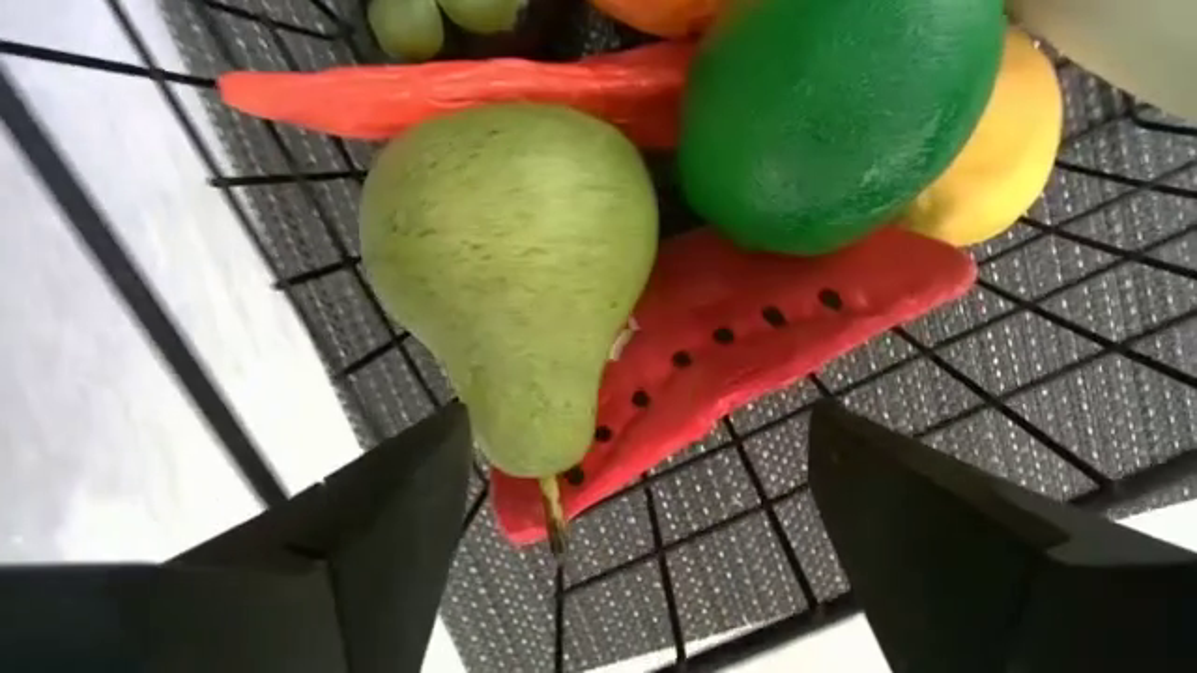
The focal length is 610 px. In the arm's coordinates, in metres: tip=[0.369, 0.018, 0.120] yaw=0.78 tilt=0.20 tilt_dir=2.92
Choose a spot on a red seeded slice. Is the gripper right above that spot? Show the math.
Red seeded slice: at (750, 328)
Going straight down, the gripper lands at: (658, 368)
Offset right in the image ≈ 0.024 m
Offset up in the image ≈ 0.010 m
Image right, in the arm's axes = (cos(yaw), sin(yaw)) = (cos(0.78), sin(0.78)) = (0.711, 0.703)
Image up, in the arm's axes = (-sin(yaw), cos(yaw)) = (-0.703, 0.711)
Move = offset right × image right + offset up × image up = 0.024 × (0.711, 0.703) + 0.010 × (-0.703, 0.711) = (0.010, 0.024) m
Target = tip + move = (0.369, 0.018) + (0.010, 0.024) = (0.379, 0.042) m
Distance to move = √(0.010² + 0.024²) = 0.026 m
Lined up (within 0.02 m)? 0.026 ≥ 0.02, so no
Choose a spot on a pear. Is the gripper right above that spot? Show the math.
Pear: at (509, 272)
Going straight down, the gripper lands at: (658, 368)
Offset right in the image ≈ -0.031 m
Offset up in the image ≈ 0.027 m
Image right, in the arm's axes = (cos(yaw), sin(yaw)) = (cos(0.78), sin(0.78)) = (0.711, 0.703)
Image up, in the arm's axes = (-sin(yaw), cos(yaw)) = (-0.703, 0.711)
Move = offset right × image right + offset up × image up = -0.031 × (0.711, 0.703) + 0.027 × (-0.703, 0.711) = (-0.041, -0.003) m
Target = tip + move = (0.369, 0.018) + (-0.041, -0.003) = (0.328, 0.015) m
Distance to move = √((-0.041)² + (-0.003)²) = 0.041 m
Lined up (within 0.02 m)? 0.041 ≥ 0.02, so no
